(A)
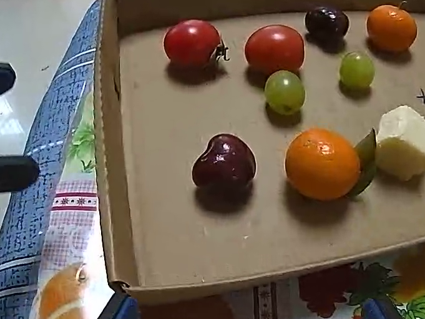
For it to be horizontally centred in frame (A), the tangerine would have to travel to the left.
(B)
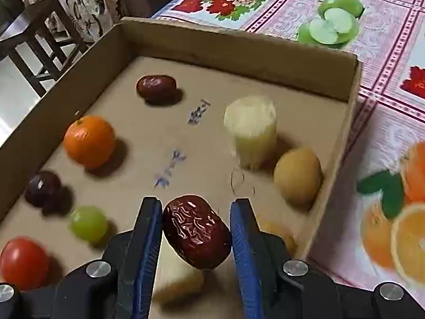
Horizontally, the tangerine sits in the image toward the left.
